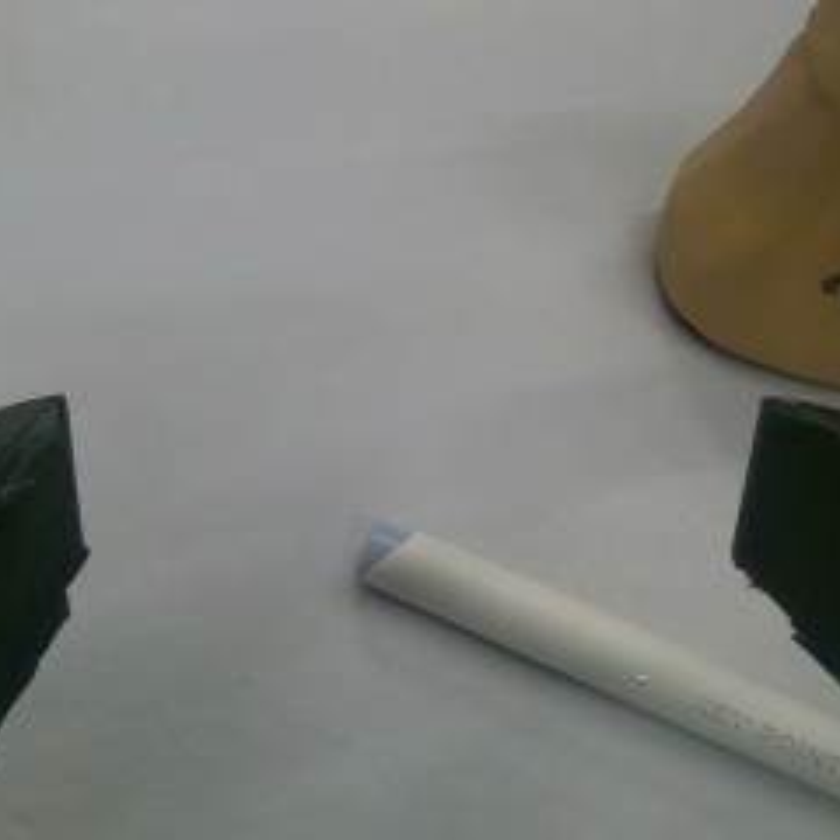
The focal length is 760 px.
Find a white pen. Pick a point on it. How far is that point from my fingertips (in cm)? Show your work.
Where the fingertips would meet: pixel (396, 433), depth ≈ 11.2 cm
White pen: pixel (505, 607), depth ≈ 13.4 cm
Forward = object depth - fingertip depth = 13.4 - 11.2 = 2.2 cm
Right of the fingertips ≈ 2.1 cm
Down from the fingertips ≈ 3.1 cm
Total distance = √(forward² + right² + down²) = √(2.2² + 2.1² + 3.1²) = 4.3 cm
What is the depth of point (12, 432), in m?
0.08
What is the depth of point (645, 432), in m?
0.17
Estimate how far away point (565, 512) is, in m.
0.16
